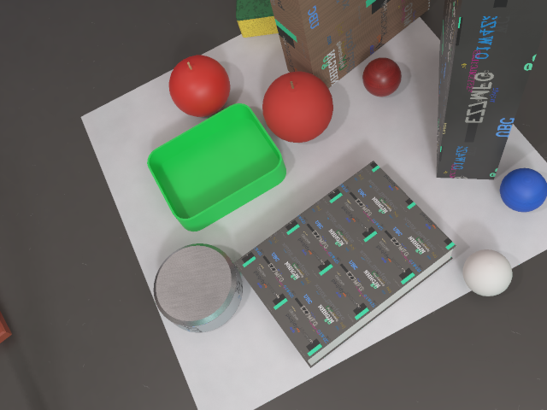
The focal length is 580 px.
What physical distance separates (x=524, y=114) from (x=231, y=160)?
0.32 m

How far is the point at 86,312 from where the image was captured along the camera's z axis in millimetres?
616

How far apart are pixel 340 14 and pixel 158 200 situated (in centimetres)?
28.2

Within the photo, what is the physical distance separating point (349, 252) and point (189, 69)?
0.27 meters

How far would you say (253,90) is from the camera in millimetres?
699

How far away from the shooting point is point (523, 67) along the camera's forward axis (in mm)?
434

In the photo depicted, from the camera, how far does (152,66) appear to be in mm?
745

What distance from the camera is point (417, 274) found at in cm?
53.2

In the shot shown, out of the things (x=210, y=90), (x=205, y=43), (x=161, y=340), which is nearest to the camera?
(x=161, y=340)

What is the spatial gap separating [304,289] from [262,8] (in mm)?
356

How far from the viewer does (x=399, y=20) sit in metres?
0.68

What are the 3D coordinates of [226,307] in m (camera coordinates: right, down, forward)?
(-0.045, 0.099, 0.557)

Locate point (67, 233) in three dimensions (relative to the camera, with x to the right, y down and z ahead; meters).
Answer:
(-0.235, 0.033, 0.662)

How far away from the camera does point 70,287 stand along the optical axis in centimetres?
63.2

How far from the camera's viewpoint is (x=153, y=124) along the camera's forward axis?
0.70 metres

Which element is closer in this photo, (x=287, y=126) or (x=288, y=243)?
(x=288, y=243)

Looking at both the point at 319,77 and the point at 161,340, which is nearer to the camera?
the point at 161,340

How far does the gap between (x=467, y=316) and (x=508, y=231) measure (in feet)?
0.32

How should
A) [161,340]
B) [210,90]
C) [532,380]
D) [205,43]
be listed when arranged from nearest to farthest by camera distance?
1. [532,380]
2. [161,340]
3. [210,90]
4. [205,43]

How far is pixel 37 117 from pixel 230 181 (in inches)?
11.24

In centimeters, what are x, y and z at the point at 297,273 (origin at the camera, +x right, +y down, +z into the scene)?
(2.3, 6.5, 55.4)

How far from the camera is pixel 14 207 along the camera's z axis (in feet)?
2.27

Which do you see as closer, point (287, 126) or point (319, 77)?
point (287, 126)
